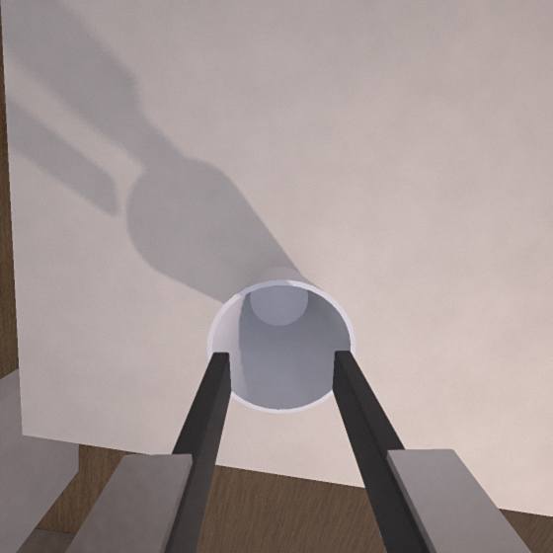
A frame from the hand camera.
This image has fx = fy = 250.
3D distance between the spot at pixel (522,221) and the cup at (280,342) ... 24 centimetres
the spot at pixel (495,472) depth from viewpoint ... 30 centimetres
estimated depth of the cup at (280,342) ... 22 centimetres
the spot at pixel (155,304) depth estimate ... 24 centimetres
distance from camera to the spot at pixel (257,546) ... 166 centimetres
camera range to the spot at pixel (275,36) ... 19 centimetres
